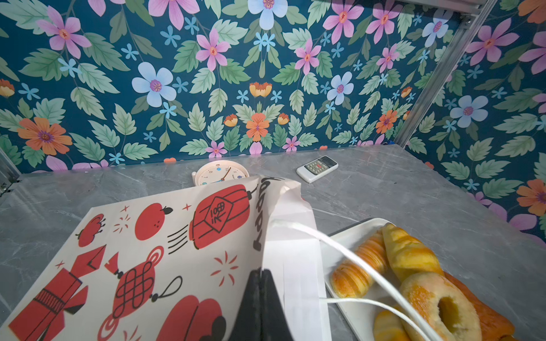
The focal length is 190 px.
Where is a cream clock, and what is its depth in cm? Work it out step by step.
Position in the image: (219, 171)
Endpoints: (192, 175), (243, 166)
Apparent span = sqrt((243 - 192)**2 + (175 - 166)**2) = 52 px
True span ~ 12.0 cm
Depth = focal length * true span / apparent span = 190 * 12.0 / 52 = 43.8 cm
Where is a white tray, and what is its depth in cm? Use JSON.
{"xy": [359, 313], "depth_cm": 29.0}
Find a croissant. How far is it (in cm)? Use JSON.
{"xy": [351, 281], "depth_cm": 29.6}
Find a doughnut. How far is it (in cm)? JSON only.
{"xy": [436, 299], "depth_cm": 23.4}
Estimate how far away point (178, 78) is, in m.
0.436
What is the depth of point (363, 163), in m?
0.607
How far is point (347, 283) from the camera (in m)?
0.295
